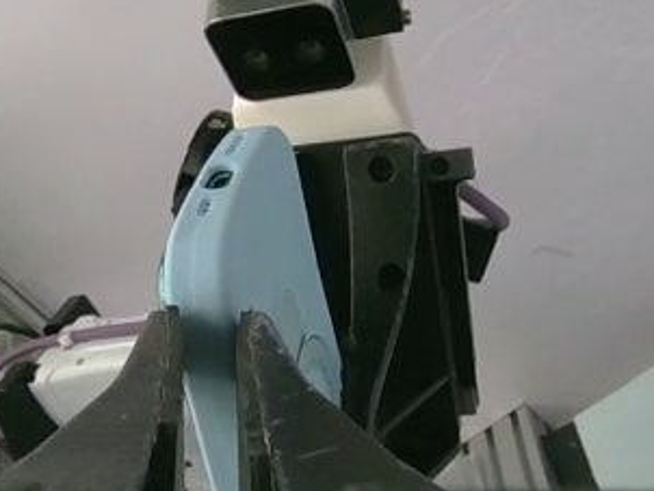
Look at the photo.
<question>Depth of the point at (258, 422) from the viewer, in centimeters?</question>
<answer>9.5 cm</answer>
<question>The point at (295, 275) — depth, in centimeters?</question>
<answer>20.0 cm</answer>
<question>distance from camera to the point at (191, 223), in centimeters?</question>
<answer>16.3 cm</answer>
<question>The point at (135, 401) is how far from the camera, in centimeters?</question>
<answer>9.9 cm</answer>
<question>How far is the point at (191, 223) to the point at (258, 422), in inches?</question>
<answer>2.9 in</answer>
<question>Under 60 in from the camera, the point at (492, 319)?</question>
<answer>Yep</answer>
